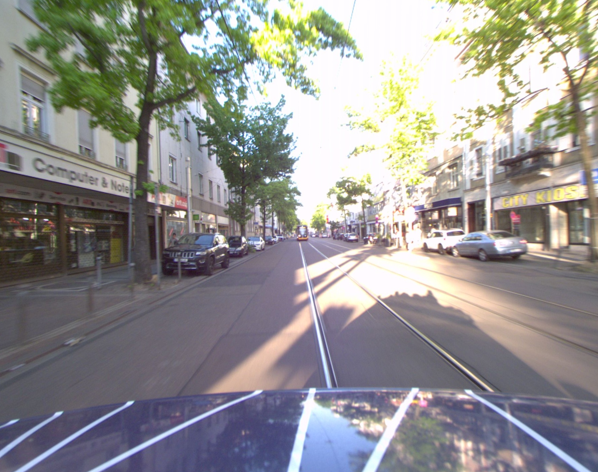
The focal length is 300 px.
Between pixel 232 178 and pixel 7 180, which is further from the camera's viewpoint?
pixel 232 178

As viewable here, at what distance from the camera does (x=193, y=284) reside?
11.0 meters

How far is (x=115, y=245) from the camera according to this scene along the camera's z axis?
16326mm

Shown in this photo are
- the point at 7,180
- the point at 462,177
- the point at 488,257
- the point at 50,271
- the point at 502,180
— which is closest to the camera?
the point at 7,180

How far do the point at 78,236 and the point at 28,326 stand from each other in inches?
357

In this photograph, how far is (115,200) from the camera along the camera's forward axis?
43.7 feet

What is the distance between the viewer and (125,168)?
56.1 ft

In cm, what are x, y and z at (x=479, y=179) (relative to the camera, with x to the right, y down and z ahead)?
(1395, -432, 2270)

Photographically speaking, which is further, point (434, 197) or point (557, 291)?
point (434, 197)

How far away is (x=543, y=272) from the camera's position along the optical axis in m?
10.6

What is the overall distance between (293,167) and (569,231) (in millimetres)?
19324

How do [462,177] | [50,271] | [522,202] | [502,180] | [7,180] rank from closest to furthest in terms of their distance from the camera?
[7,180] → [50,271] → [522,202] → [502,180] → [462,177]

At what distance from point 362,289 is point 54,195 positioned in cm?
1169

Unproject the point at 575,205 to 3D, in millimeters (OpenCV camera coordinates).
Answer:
(15063, -1651, 15751)

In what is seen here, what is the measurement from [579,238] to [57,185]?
77.0 ft

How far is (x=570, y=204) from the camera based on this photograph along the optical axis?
575 inches

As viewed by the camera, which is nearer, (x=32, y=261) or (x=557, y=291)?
(x=557, y=291)

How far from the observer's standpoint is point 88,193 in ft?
36.1

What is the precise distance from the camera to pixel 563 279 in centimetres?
941

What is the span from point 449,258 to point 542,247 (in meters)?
5.01

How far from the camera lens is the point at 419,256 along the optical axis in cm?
1903

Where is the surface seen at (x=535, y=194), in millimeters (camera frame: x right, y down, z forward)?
(13603, -2344, 16708)

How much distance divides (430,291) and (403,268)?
472 cm
